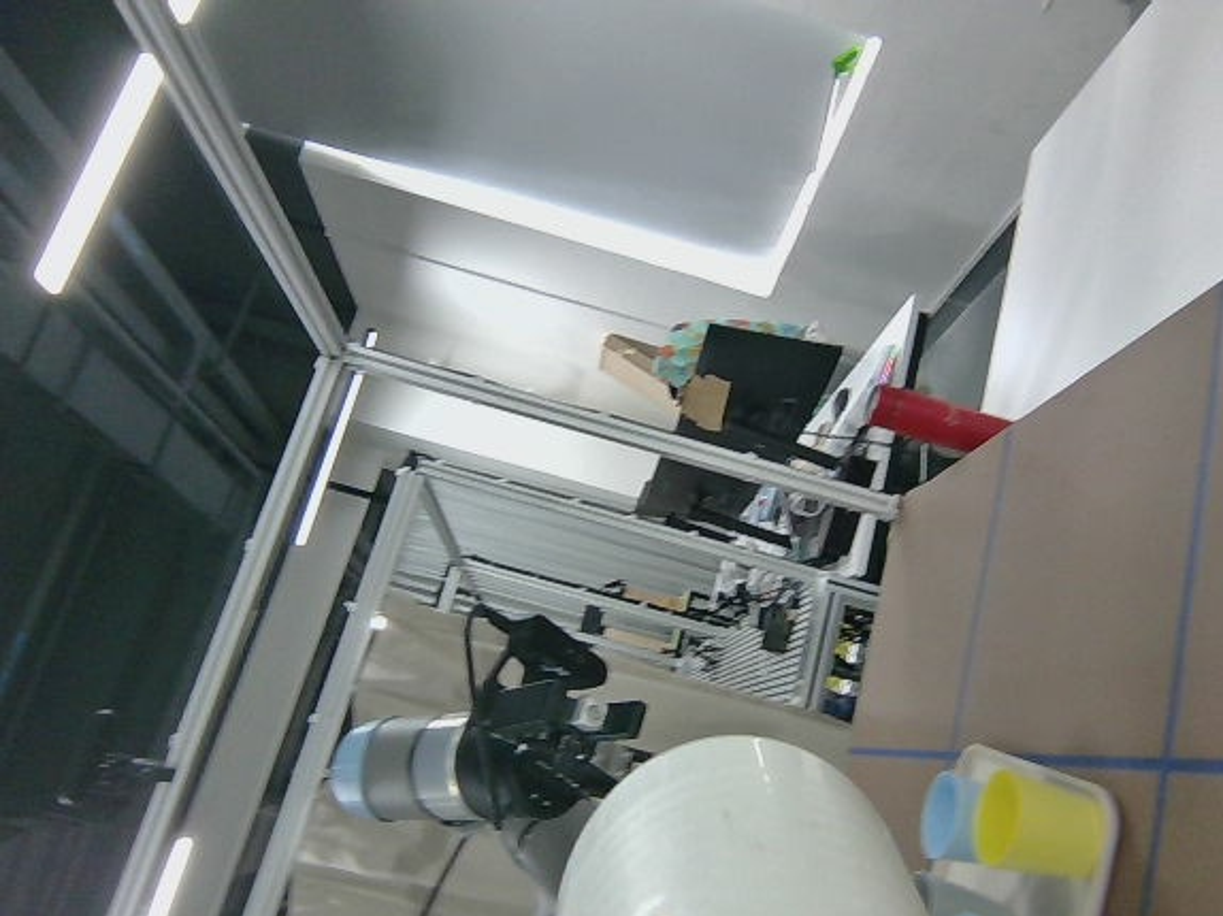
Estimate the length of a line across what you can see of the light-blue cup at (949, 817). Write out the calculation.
Physical span ≈ 7.0 cm
Edge pixels: (947, 858), (953, 773)
Span in pixels = √((953 - 947)² + (858 - 773)²) = 85 px
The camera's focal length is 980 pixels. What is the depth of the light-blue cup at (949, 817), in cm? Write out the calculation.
Depth = focal length · physical span / span in pixels = 980 · 7.0 / 85 = 80.7 cm
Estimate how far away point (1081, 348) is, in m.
1.28
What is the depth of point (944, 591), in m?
1.21
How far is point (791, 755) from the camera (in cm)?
23.1
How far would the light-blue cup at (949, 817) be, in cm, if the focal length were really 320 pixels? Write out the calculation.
Depth = focal length · physical span / span in pixels = 320 · 7.0 / 85 = 26.4 cm
